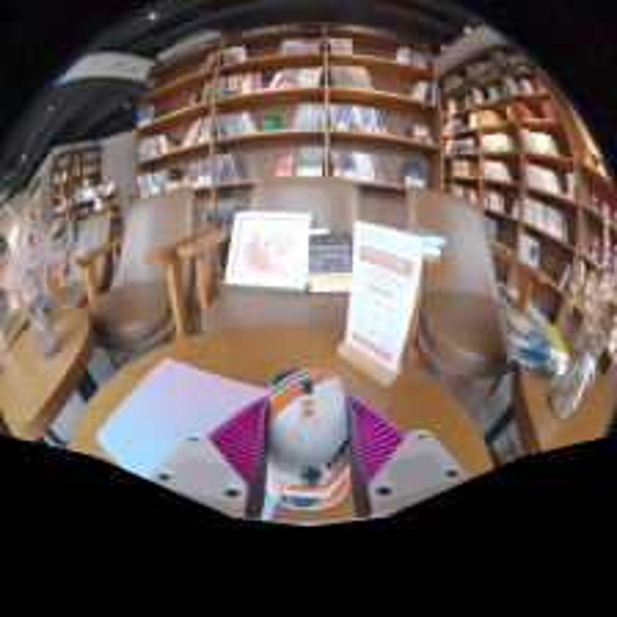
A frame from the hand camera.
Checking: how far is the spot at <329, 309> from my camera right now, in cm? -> 70.9 centimetres
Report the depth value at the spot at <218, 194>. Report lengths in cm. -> 172.4 centimetres
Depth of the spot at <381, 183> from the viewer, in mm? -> 1497 millimetres
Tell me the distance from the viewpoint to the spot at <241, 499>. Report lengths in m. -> 0.056 metres
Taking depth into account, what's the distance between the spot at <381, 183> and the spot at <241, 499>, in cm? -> 180.5 centimetres
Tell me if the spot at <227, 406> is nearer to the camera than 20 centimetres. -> no
